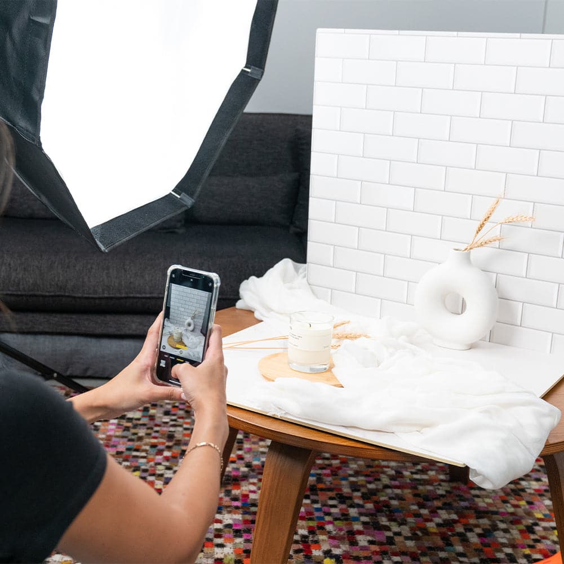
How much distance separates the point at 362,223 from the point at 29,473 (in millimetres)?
1273

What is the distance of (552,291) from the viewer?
58.5 inches

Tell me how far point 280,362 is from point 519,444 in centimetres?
48

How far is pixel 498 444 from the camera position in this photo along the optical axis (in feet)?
3.33

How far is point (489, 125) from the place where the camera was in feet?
4.87

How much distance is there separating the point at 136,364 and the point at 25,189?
199 cm

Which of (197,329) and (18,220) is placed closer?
(197,329)

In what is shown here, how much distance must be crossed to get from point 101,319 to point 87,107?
1.80 metres

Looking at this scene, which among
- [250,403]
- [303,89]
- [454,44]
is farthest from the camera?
[303,89]

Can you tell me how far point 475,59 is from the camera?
58.1 inches

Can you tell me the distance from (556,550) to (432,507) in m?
0.30

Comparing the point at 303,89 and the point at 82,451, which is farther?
the point at 303,89

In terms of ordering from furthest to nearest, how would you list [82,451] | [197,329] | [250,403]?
[250,403]
[197,329]
[82,451]

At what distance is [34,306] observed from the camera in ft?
7.36

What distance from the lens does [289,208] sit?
275 centimetres

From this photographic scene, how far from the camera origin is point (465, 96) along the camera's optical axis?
1.50m

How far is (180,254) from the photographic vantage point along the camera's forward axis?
231 centimetres

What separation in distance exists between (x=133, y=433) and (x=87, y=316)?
46 cm

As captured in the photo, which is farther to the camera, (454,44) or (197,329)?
(454,44)

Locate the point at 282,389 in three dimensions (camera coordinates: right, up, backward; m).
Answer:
(0.00, -0.18, -1.15)

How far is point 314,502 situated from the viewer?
1727 millimetres

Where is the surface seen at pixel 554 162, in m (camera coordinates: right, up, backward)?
(0.57, 0.25, -1.43)

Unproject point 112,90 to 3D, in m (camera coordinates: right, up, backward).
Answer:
(-0.14, 0.16, -0.56)
